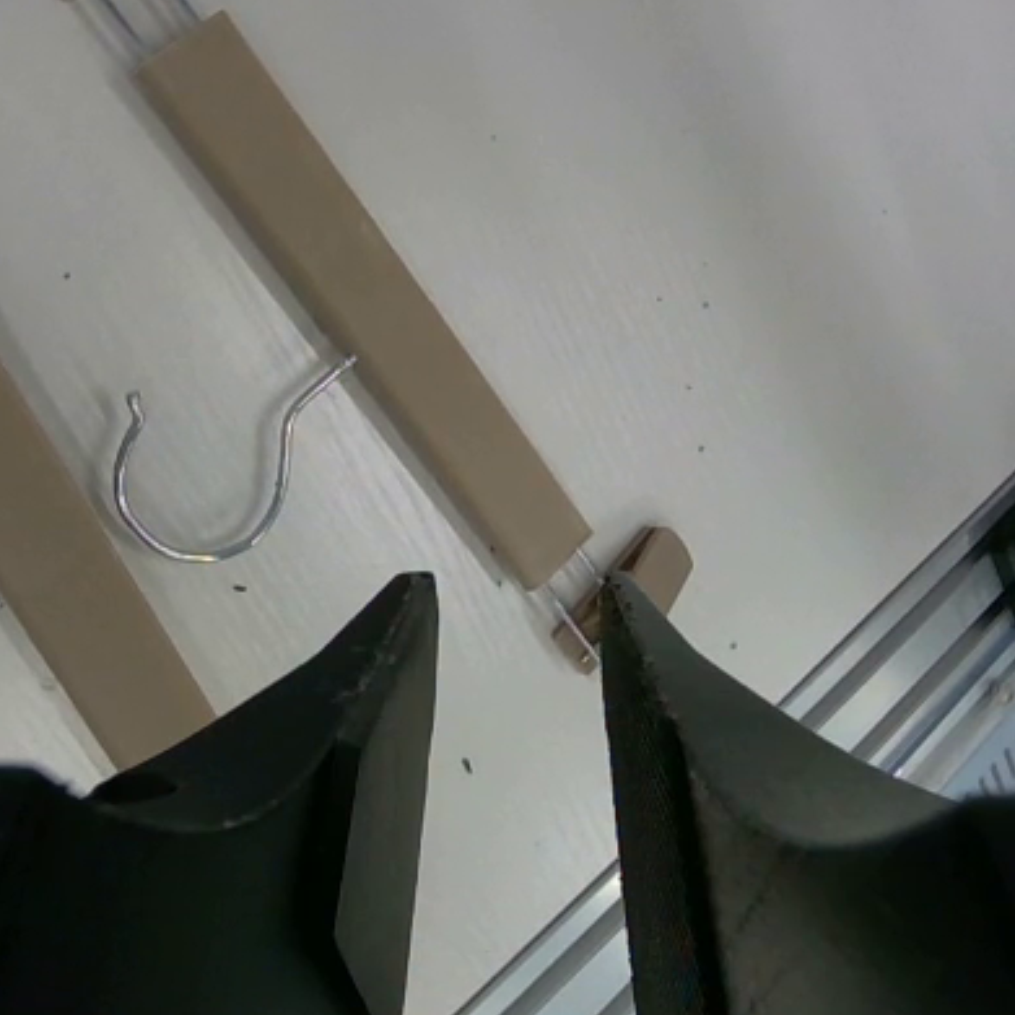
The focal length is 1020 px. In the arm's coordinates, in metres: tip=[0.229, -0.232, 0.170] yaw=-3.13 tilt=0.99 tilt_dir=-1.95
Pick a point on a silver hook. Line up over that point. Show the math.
Silver hook: pixel (250, 538)
Spot straight below the gripper: (237, 543)
Error right in the picture ~ 0.004 m
Error up in the picture ~ 0.001 m
Picture right, in the arm's axes = (cos(yaw), sin(yaw)) = (cos(-3.13), sin(-3.13)) = (-1.000, -0.012)
Picture up, in the arm's axes = (-sin(yaw), cos(yaw)) = (0.012, -1.000)
Move = error right * picture right + error up * picture up = 0.004 * (-1.000, -0.012) + 0.001 * (0.012, -1.000) = (-0.004, -0.001) m
Goal = tip + move = (0.229, -0.232) + (-0.004, -0.001) = (0.225, -0.233) m
Distance to move = sqrt((-0.004)**2 + (-0.001)**2) = 0.004 m
Lined up to begin with (within 0.02 m)? 0.004 < 0.02, so yes
